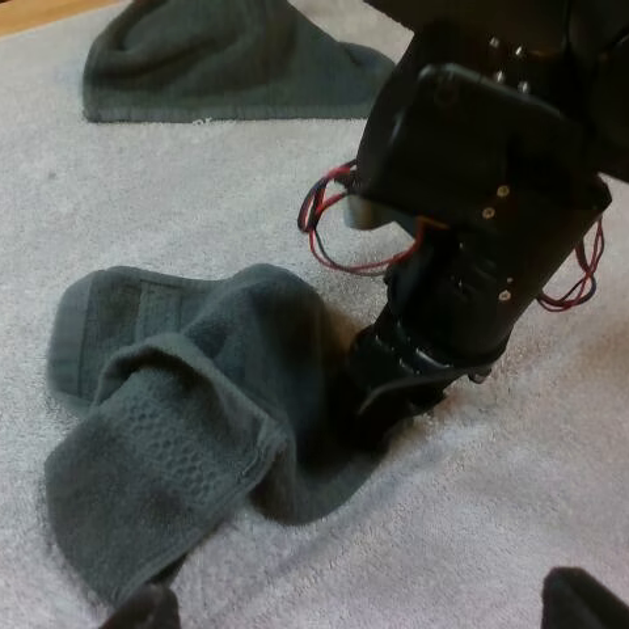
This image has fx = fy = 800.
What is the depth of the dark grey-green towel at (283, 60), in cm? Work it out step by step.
Real span ≈ 23.9 cm
Edges: (87, 60), (389, 60)
Span in pixels = 389 - 87 = 302 px
Depth = focal length × real span / span in pixels = 800 × 23.9 / 302 = 63.3 cm
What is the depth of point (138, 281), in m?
0.46
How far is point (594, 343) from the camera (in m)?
0.51
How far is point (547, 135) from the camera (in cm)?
27.2
